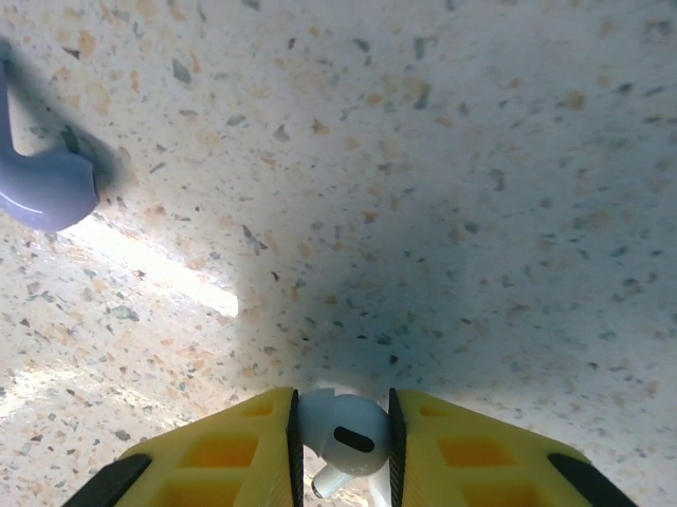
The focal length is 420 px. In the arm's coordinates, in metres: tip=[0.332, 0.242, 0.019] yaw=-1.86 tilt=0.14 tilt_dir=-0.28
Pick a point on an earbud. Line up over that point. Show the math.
Earbud: pixel (344, 427)
Where the gripper would land: (346, 411)
Error right in the image ≈ -0.001 m
Error up in the image ≈ 0.004 m
Image right, in the arm's axes = (cos(yaw), sin(yaw)) = (cos(-1.86), sin(-1.86)) = (-0.285, -0.958)
Image up, in the arm's axes = (-sin(yaw), cos(yaw)) = (0.958, -0.285)
Move = error right × image right + error up × image up = -0.001 × (-0.285, -0.958) + 0.004 × (0.958, -0.285) = (0.004, 0.000) m
New position = tip + move = (0.332, 0.242) + (0.004, 0.000) = (0.336, 0.242) m
Length of the move = √(0.004² + 0.000²) = 0.004 m
Lined up already (within 0.02 m)? 0.004 < 0.02, so yes
